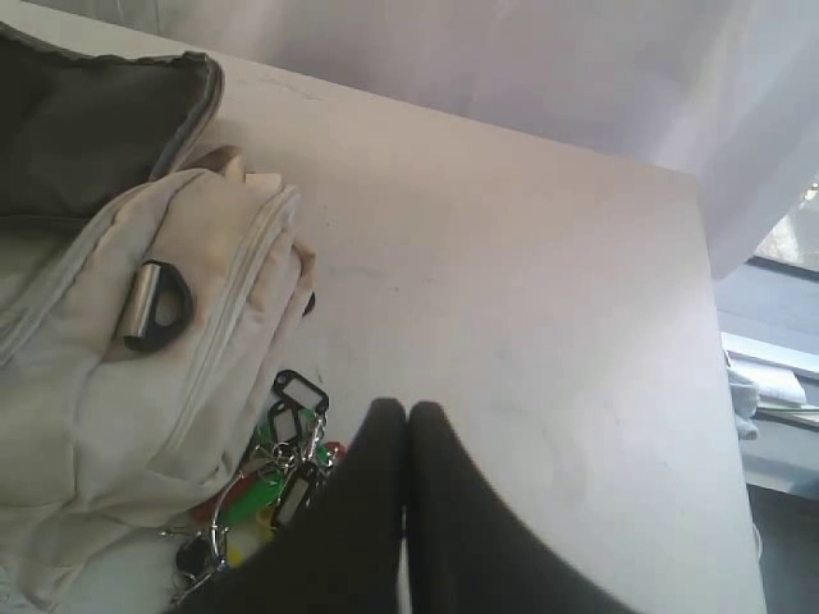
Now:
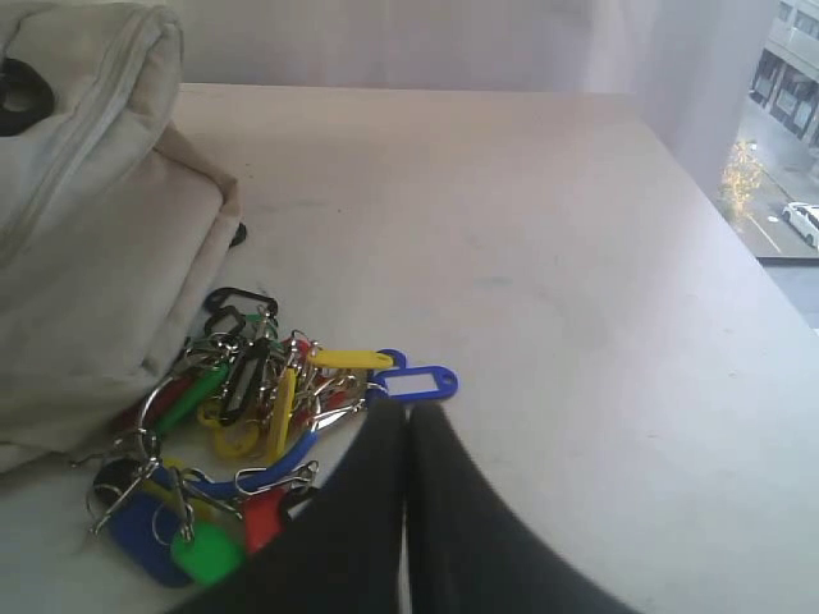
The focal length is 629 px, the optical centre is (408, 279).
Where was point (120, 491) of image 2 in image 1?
[196, 579]
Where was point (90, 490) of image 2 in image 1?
[173, 560]
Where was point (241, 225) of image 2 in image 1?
[311, 296]
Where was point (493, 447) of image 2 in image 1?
hidden
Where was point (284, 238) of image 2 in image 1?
[345, 315]
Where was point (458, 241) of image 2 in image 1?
[491, 353]
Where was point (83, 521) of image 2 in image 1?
[168, 587]
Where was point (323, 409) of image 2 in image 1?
hidden
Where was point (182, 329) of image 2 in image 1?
[253, 419]
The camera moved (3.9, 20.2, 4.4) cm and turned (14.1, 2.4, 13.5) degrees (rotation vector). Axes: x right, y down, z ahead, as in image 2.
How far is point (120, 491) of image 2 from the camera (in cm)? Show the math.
Same point in image 1: (196, 579)
Lens distortion: small
Without the rotation = (196, 579) rotated by (-14.1, -2.4, -13.5) degrees = (236, 862)
Disparity in y = 862 - 491 = 371 px
Pixels from centre = 862 - 279 = 583 px
Depth = (focal length * move down - pixels from centre * move ahead) / disparity = (629 * 20.2 - 583 * 4.4) / 371 = (12705.8 - 2565.2) / 371 = 10140.6 / 371 = 27.3 cm
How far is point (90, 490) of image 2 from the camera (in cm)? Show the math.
Same point in image 1: (173, 560)
Lens distortion: small
Without the rotation = (173, 560) rotated by (-14.1, -2.4, -13.5) degrees = (205, 844)
Disparity in y = 844 - 490 = 354 px
Pixels from centre = 844 - 279 = 565 px
Depth = (focal length * move down - pixels from centre * move ahead) / disparity = (629 * 20.2 - 565 * 4.4) / 354 = (12705.8 - 2486) / 354 = 10219.8 / 354 = 28.9 cm
